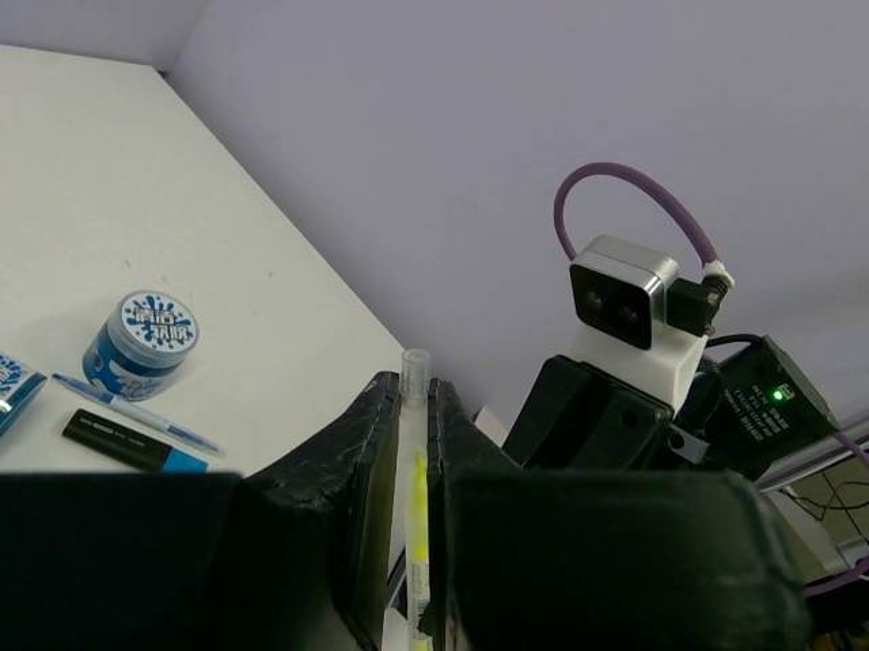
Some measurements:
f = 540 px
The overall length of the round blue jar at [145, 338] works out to 0.09 metres.
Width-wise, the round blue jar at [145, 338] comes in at 0.06 metres.
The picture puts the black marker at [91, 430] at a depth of 0.39 metres.
